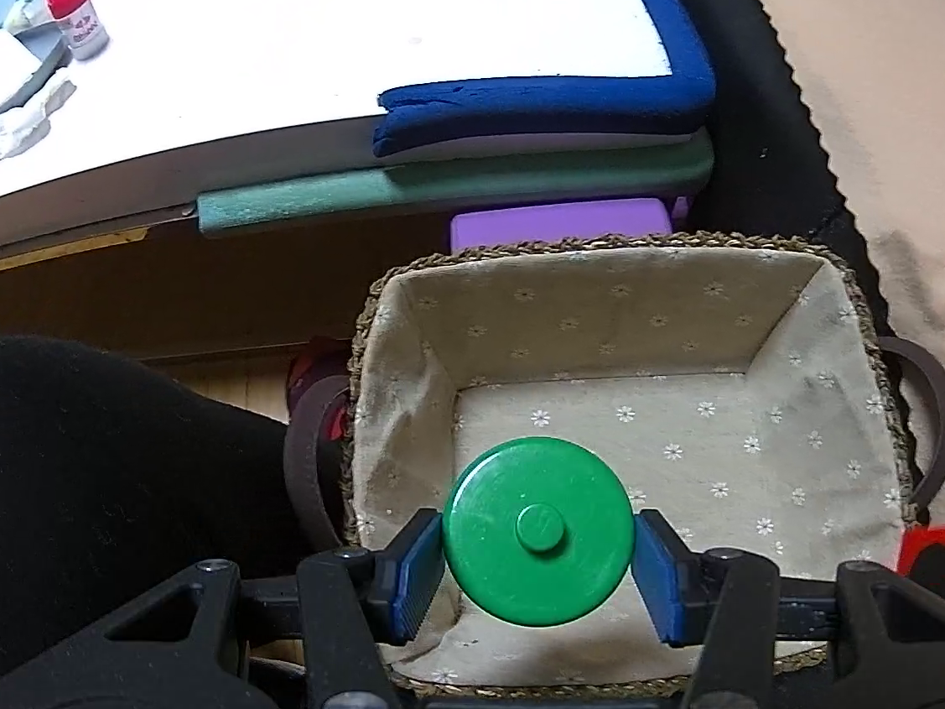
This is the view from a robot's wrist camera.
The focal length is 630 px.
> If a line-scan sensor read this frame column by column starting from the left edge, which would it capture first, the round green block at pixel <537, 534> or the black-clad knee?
the black-clad knee
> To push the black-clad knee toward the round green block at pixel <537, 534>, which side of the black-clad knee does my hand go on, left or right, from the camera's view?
left
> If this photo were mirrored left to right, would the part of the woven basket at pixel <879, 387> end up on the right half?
no
